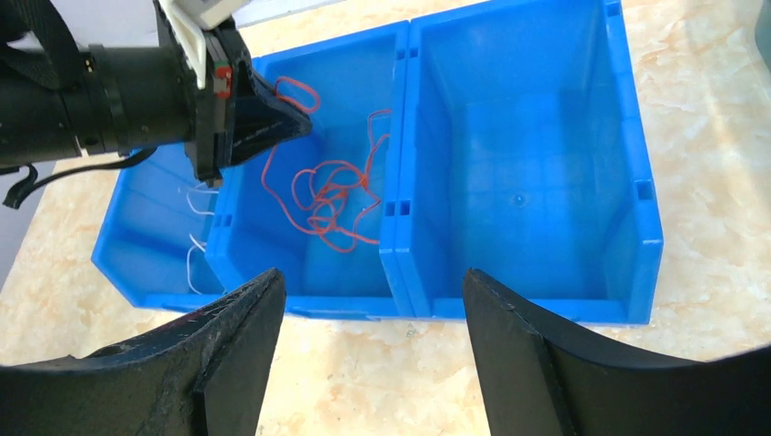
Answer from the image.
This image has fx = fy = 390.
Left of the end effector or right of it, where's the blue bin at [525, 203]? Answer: right
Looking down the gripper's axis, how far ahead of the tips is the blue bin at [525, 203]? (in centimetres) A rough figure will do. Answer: 16
